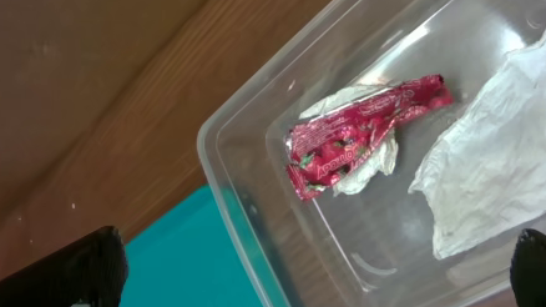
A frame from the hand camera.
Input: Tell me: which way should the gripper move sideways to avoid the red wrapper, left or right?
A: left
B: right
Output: A
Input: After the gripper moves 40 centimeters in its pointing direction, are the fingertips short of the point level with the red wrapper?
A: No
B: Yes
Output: A
